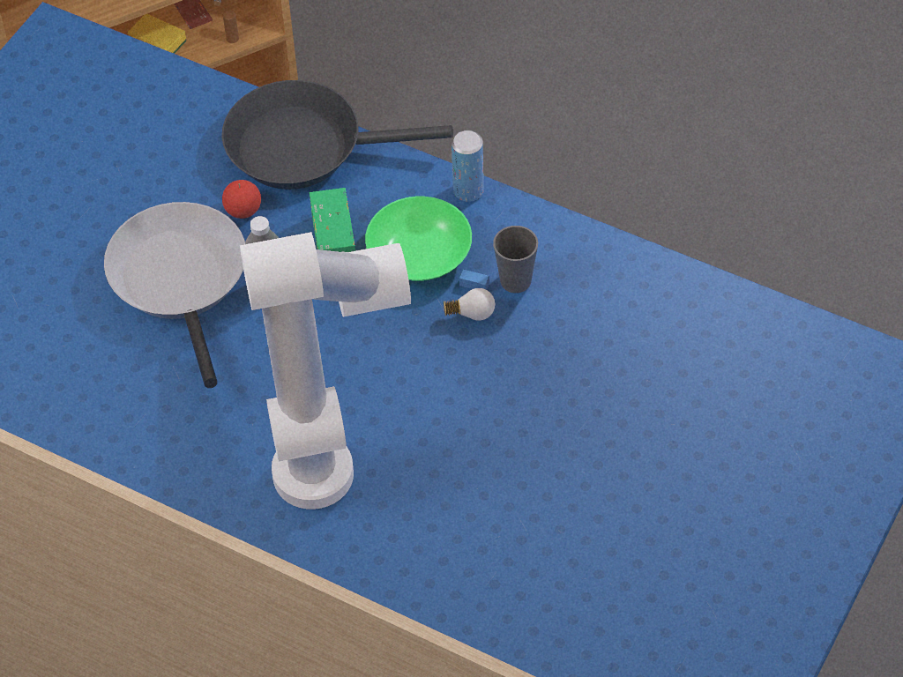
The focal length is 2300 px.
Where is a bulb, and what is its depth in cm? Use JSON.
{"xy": [472, 305], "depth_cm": 379.4}
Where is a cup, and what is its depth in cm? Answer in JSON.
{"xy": [515, 256], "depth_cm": 386.8}
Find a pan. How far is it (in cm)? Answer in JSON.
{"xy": [301, 133], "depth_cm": 407.9}
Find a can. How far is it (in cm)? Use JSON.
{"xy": [467, 166], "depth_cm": 390.0}
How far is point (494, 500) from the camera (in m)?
3.624
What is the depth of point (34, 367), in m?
3.799
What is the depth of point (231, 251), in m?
3.917
